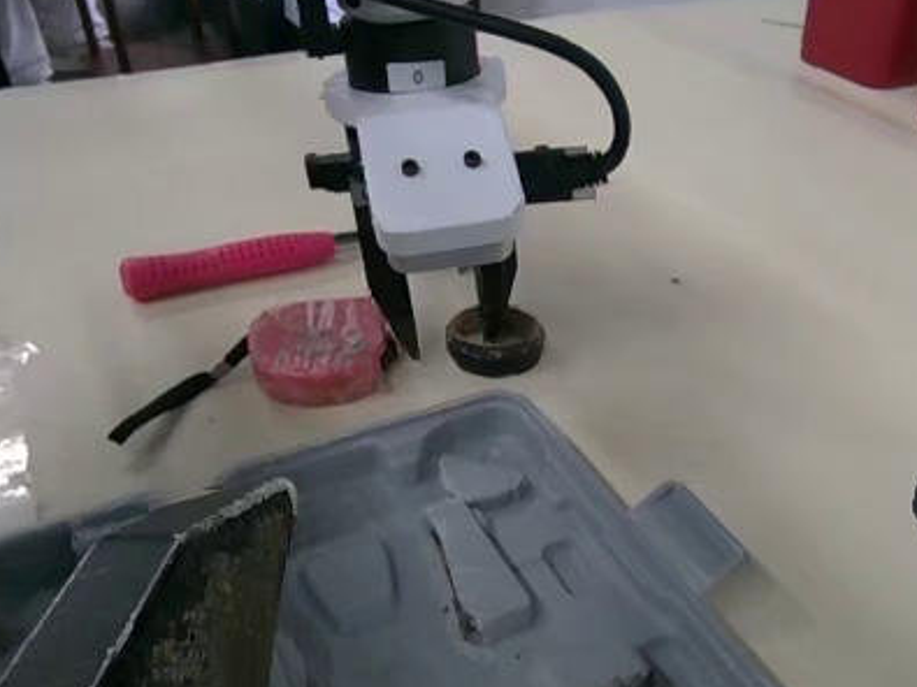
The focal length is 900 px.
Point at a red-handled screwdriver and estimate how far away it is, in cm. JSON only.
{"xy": [152, 277], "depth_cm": 42.8}
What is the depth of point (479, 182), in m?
0.278
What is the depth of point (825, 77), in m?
0.666
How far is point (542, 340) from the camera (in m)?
0.385
